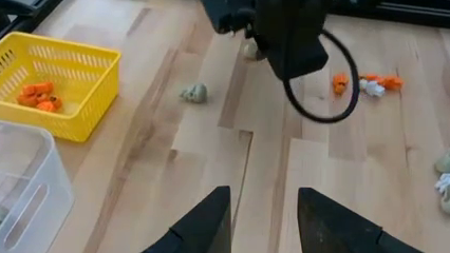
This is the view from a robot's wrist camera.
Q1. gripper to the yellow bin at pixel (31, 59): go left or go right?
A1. left

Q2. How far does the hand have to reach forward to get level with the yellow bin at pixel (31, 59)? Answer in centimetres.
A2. 35.2

